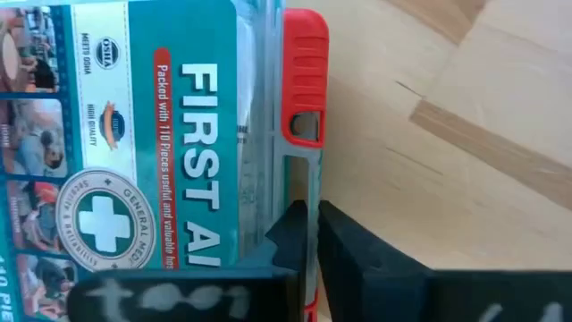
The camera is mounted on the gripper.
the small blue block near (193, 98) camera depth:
can't see any small blue block
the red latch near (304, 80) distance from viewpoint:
8.7 centimeters
